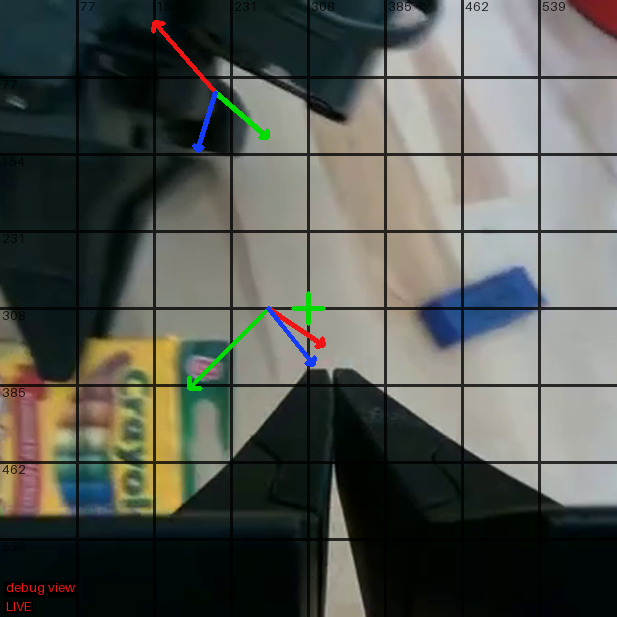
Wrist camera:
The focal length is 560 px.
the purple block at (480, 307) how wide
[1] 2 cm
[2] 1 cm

[1]

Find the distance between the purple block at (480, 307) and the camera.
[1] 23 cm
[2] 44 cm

[1]

